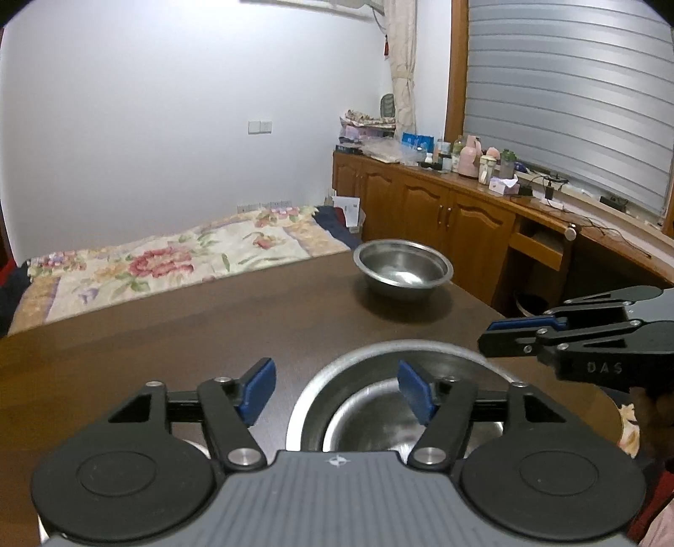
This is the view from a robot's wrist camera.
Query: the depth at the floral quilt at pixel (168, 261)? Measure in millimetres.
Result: roughly 1031 millimetres
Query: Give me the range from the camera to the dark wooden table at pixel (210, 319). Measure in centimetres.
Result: roughly 34.0 centimetres
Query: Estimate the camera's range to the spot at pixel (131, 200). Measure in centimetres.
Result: roughly 165.2 centimetres
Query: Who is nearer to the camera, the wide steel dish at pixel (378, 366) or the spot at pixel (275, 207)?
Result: the wide steel dish at pixel (378, 366)
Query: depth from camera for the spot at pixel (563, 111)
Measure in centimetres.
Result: roughly 112.4 centimetres
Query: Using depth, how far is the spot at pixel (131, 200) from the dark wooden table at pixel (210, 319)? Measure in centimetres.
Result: roughly 190.4 centimetres
